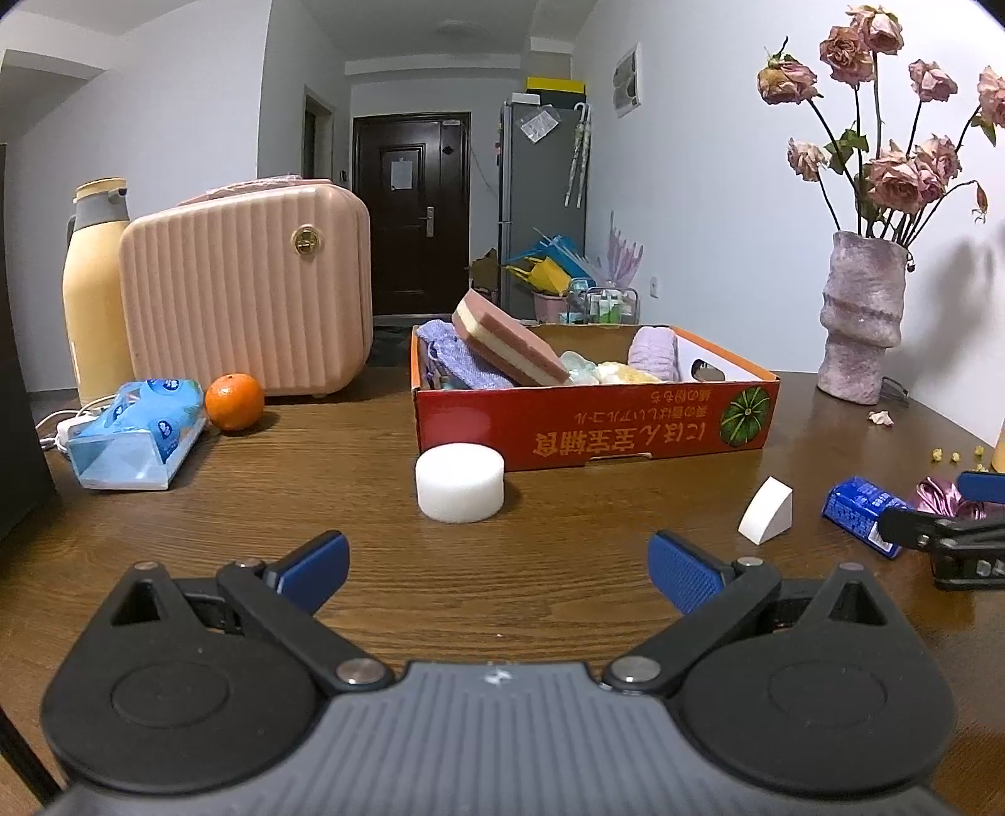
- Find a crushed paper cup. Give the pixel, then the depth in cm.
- No crushed paper cup in view.
- Where in the image do you see a blue cloth, and how far from the camera (in cm)?
- column 456, row 358, 40 centimetres
- Find a white wedge sponge and give the pixel.
- column 765, row 509
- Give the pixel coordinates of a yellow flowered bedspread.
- Yellow flowered bedspread not found.
- Check whether the camera can see a lilac towel. True or false?
- True.
